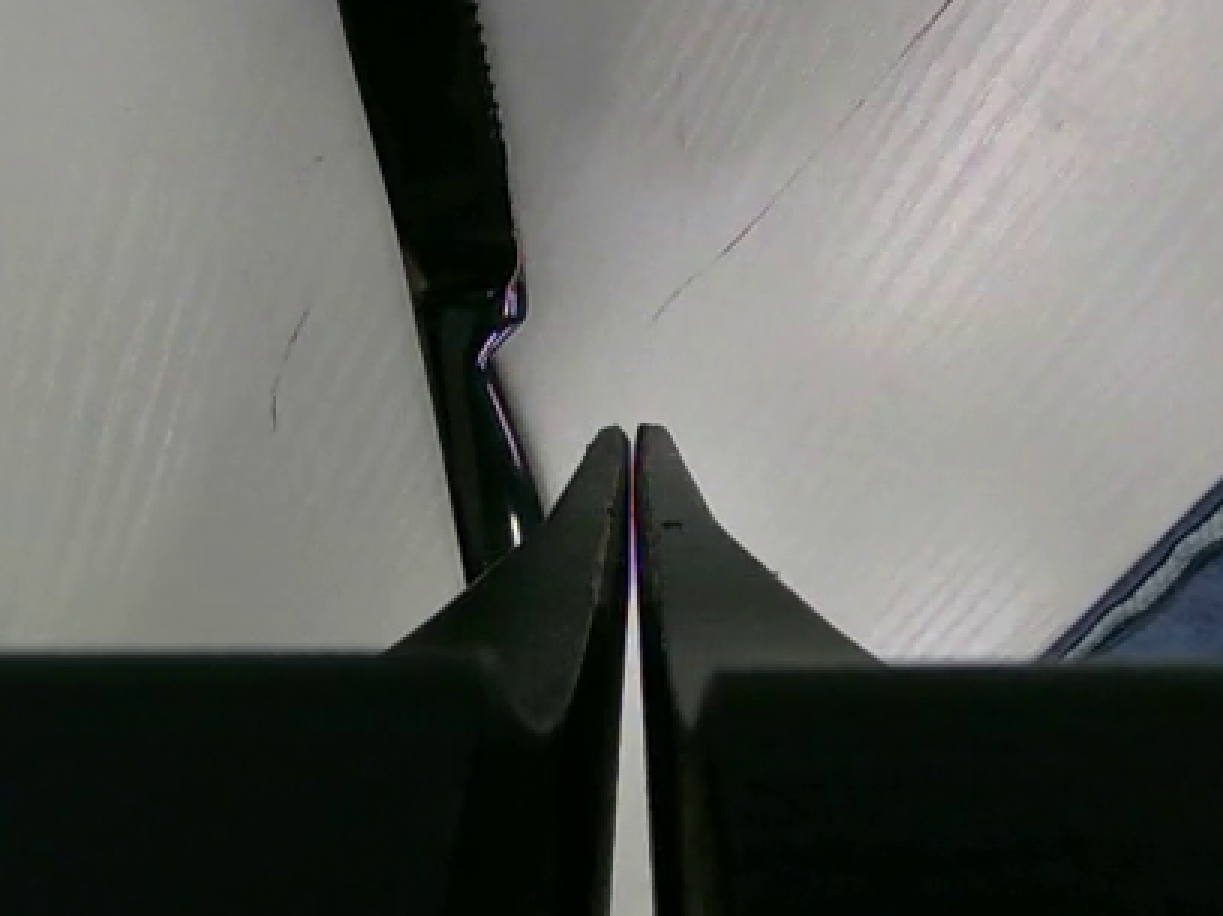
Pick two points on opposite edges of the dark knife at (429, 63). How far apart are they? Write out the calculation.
True size: about 1.8 cm
Edges: (359, 79), (483, 51)
Apparent size = sqrt((483 - 359)^2 + (79 - 51)^2) = 127 px
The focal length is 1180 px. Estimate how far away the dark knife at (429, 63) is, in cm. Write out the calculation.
Depth = focal length * true size / apparent size = 1180 * 1.8 / 127 = 16.7 cm
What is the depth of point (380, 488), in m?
0.219
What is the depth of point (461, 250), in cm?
18.3
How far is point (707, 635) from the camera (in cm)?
8.3
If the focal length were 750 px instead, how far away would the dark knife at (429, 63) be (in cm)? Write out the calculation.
Depth = focal length * true size / apparent size = 750 * 1.8 / 127 = 10.6 cm
